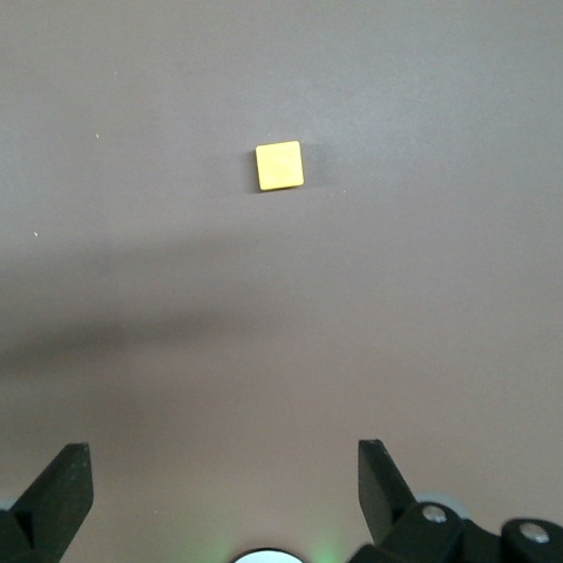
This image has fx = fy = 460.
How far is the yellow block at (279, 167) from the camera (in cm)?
52.0
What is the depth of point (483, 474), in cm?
65.7
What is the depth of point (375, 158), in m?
0.56
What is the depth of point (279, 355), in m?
0.62
